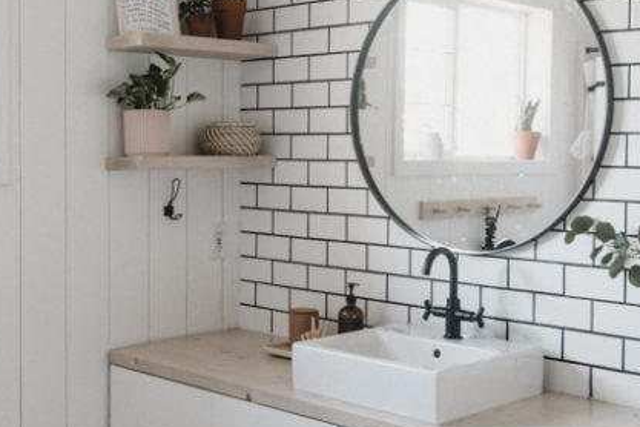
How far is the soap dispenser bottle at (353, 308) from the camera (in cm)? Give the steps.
Opposite edges: (348, 284), (353, 331)
Real size ≈ 15.1 cm
Size in the image = sqrt((353 - 348)^2 + (331 - 284)^2) = 47 px
Focal length ≈ 1040 px
Distance = focal length * real size / size in the image = 1040 * 15.1 / 47 = 334.1 cm
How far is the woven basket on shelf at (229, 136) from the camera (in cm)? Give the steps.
Opposite edges: (197, 138), (262, 138)
Real size ≈ 22.1 cm
Size in the image = 262 - 197 = 65 px
Distance = focal length * real size / size in the image = 1040 * 22.1 / 65 = 353.6 cm
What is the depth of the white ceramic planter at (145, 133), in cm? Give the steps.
Opposite edges: (121, 133), (170, 133)
Real size ≈ 15.6 cm
Size in the image = 170 - 121 = 49 px
Distance = focal length * real size / size in the image = 1040 * 15.6 / 49 = 331.1 cm
